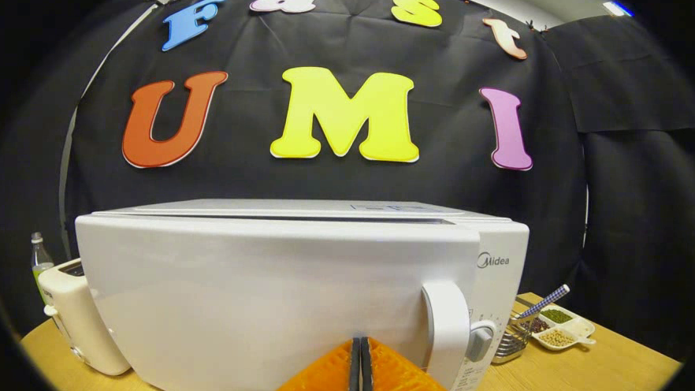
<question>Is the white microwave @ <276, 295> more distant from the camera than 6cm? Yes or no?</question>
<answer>yes</answer>
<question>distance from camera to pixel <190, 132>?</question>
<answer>roughly 51.0cm</answer>
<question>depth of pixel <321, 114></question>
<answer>roughly 56.7cm</answer>
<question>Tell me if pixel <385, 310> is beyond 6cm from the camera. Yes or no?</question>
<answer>yes</answer>
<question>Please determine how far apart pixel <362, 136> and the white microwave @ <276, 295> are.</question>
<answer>roughly 50.4cm</answer>
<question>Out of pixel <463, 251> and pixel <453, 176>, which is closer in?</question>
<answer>pixel <463, 251></answer>
